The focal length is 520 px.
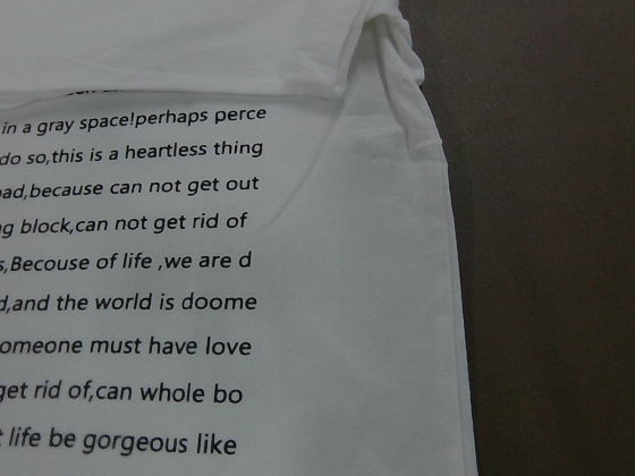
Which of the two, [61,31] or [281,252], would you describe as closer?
[281,252]

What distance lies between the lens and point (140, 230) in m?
0.286

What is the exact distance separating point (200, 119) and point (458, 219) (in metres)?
0.158

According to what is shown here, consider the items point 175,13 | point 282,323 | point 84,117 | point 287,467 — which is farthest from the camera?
point 175,13

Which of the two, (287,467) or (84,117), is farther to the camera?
(84,117)

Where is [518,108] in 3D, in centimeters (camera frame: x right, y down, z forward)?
(11.1, -7.2, 28.9)

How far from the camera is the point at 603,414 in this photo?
0.229m

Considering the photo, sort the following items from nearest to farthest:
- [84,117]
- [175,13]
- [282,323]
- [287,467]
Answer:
[287,467], [282,323], [84,117], [175,13]

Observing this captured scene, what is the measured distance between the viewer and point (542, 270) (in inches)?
10.06

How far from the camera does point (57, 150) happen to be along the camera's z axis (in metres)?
0.312

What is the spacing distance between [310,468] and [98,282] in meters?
0.145

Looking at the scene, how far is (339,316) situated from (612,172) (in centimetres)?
15.8

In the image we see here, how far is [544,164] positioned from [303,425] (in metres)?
0.180

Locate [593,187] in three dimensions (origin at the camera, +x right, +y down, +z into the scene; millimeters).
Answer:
(140, -26, 267)

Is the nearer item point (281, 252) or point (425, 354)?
point (425, 354)

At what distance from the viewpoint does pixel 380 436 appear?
9.25 inches

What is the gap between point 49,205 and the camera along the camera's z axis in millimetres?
298

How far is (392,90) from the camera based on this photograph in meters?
0.298

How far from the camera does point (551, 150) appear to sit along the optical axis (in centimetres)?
27.8

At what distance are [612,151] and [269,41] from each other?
204 mm

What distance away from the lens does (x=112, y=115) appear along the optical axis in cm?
31.6

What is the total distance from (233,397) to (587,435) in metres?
0.158

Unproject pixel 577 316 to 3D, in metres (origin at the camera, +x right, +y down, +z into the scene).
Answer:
(0.121, 0.037, 0.246)
